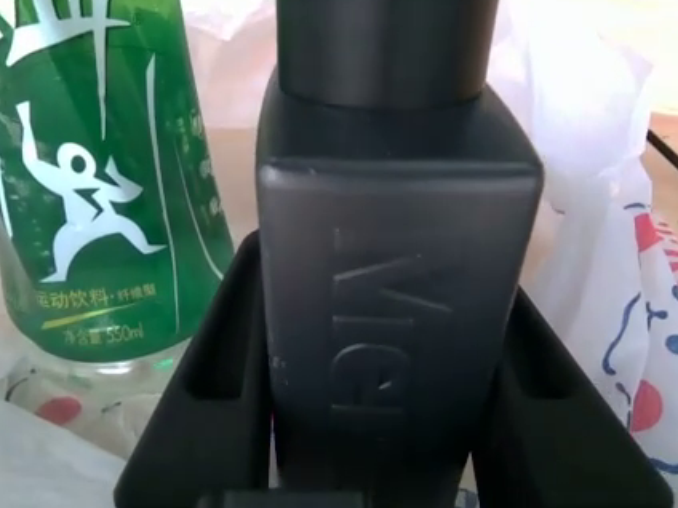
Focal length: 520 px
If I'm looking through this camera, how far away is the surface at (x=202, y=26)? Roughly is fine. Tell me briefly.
Somewhere near 21 centimetres.
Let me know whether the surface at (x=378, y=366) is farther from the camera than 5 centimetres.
yes
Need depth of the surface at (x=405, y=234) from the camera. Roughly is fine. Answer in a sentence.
Its depth is about 6 centimetres.
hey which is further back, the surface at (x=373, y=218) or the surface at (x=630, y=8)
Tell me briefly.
The surface at (x=630, y=8), I'd say.
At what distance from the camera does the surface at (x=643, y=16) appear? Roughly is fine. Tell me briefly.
37 centimetres.
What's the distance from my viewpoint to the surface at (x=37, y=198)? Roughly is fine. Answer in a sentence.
I'd say 12 centimetres.
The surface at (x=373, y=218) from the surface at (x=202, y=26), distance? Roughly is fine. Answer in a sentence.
That's roughly 18 centimetres.
